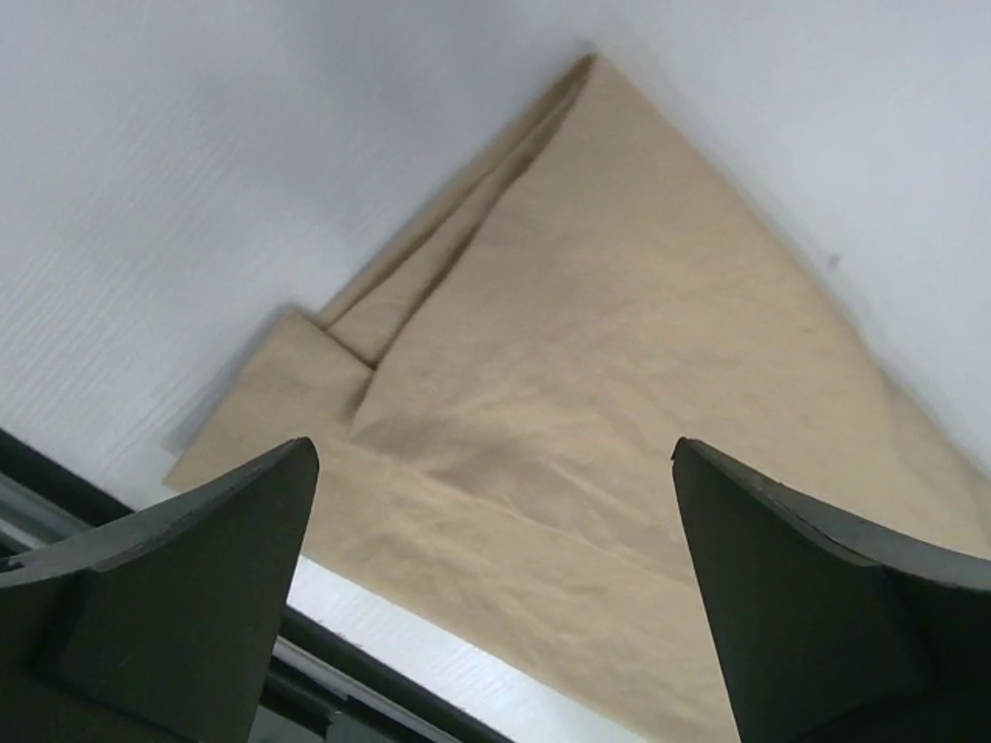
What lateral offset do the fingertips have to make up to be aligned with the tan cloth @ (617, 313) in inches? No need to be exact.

2 right

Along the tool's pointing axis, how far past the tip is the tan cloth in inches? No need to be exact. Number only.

3

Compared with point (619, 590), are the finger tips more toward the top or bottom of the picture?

top

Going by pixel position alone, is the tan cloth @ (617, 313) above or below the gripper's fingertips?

above

